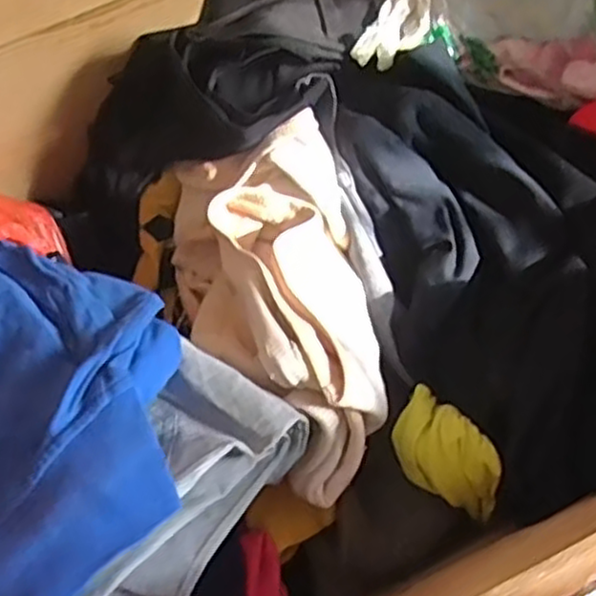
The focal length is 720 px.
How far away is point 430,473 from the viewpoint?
46.4 cm

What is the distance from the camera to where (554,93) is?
1.700 ft

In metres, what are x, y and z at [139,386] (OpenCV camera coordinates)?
(-0.089, 0.050, 0.422)

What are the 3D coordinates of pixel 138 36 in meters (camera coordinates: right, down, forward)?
(-0.118, -0.197, 0.549)

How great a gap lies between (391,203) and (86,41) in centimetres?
25.1

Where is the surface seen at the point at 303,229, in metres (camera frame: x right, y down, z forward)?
(0.004, -0.050, 0.526)

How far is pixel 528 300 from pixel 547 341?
0.108 ft

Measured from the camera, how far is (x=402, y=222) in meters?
0.528

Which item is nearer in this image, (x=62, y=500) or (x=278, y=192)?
(x=62, y=500)

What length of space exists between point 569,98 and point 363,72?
15.7 centimetres

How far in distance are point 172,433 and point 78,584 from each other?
11.8 centimetres

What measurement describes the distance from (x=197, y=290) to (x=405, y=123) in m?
0.213

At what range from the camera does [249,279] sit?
494 mm

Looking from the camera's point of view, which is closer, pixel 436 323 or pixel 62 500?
pixel 62 500

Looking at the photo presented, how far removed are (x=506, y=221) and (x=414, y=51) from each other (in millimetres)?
143

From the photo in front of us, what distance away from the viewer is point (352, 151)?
20.71 inches

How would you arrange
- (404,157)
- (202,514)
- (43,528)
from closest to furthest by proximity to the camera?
(43,528)
(202,514)
(404,157)

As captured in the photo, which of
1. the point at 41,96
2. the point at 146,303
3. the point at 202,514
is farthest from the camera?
the point at 41,96

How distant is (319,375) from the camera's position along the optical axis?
1.453ft

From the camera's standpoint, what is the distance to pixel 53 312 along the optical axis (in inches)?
18.62

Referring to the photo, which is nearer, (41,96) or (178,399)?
(178,399)

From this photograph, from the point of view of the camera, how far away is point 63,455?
39.3 cm

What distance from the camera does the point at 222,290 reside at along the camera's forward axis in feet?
1.786
